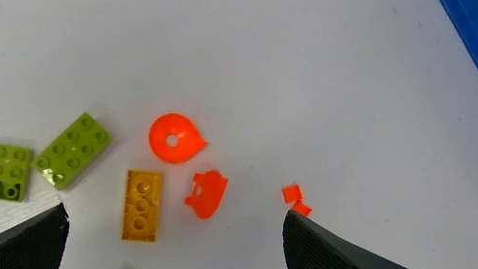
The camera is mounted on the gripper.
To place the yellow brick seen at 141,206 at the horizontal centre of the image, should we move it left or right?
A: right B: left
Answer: A
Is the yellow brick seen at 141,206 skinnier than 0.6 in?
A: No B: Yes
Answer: A
